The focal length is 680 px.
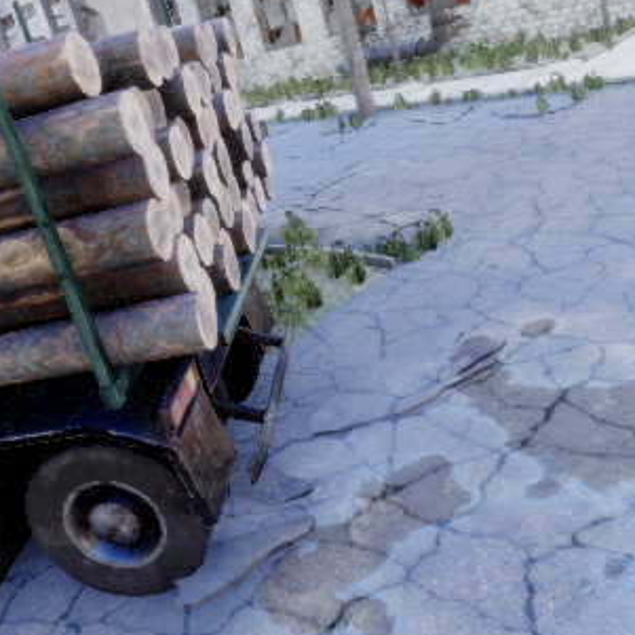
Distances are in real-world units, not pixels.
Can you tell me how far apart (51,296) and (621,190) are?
7.95 metres

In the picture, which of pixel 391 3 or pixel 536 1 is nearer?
pixel 536 1

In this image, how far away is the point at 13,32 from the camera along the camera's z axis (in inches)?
1984

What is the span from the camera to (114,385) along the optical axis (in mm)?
3683

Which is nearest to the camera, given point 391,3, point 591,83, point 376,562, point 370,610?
point 370,610

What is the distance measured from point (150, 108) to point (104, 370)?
5.07 feet

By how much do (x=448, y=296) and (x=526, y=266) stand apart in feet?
3.25

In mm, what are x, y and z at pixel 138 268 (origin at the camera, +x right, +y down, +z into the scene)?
(-1006, -286, 3658)

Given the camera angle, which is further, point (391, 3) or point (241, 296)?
point (391, 3)

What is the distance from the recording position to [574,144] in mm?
11593

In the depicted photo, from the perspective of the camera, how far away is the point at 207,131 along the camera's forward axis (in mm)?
4529

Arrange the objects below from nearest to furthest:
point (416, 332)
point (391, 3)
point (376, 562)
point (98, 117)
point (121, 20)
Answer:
point (98, 117), point (376, 562), point (416, 332), point (121, 20), point (391, 3)

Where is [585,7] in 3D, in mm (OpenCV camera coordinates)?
(8587, -10156, 21639)

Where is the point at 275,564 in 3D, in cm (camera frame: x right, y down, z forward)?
(-32, 163, 486)

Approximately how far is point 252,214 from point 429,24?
23.3m

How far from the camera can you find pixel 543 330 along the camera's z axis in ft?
21.9

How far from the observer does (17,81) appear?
119 inches

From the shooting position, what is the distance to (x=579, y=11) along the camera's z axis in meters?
21.8

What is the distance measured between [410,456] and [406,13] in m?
24.5

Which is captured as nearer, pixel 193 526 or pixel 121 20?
pixel 193 526

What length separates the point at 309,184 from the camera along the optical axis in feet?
44.7

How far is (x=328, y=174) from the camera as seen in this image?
14.0 metres

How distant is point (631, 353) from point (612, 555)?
7.24 feet
